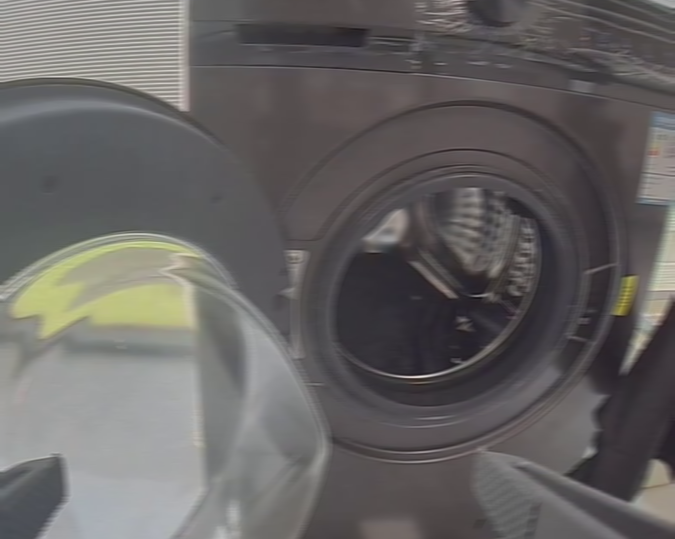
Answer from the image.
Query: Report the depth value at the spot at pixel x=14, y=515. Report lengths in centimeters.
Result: 6.8
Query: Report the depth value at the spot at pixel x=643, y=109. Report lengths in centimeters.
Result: 45.3
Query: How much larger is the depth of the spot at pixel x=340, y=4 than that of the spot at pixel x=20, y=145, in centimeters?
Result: 20.6
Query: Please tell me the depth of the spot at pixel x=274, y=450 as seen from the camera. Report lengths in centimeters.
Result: 33.3
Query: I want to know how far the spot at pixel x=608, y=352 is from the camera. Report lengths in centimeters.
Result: 57.9
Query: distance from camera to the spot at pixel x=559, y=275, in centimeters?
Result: 52.8
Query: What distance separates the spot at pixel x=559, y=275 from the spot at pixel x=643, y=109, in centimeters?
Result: 22.0
